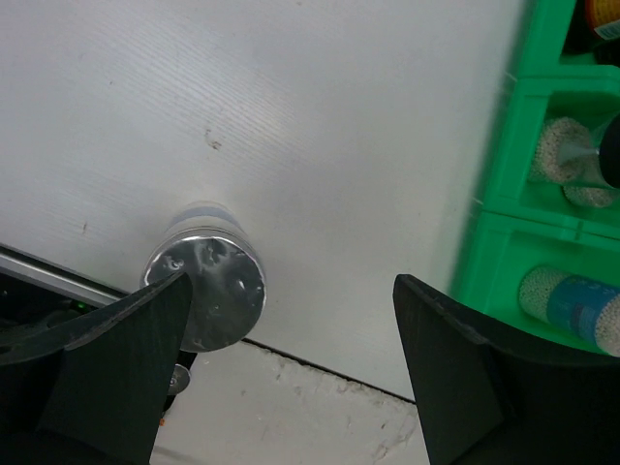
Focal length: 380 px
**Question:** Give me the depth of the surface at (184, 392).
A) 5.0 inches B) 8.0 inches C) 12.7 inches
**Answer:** C

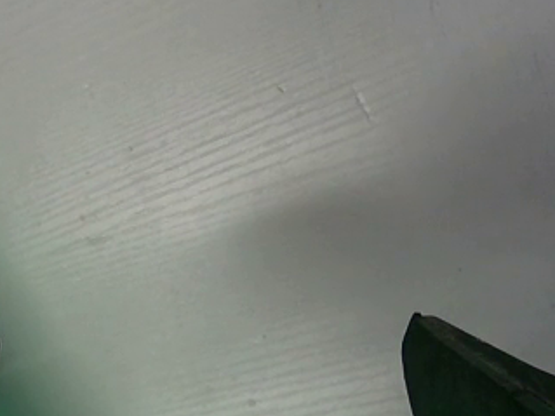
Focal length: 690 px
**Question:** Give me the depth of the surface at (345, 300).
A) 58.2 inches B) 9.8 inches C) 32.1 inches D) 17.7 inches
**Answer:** B

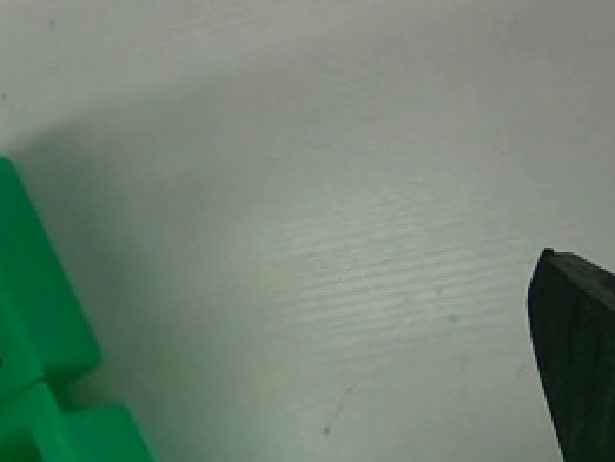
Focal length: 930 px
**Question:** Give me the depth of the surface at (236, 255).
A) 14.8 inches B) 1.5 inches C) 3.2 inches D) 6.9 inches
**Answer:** A

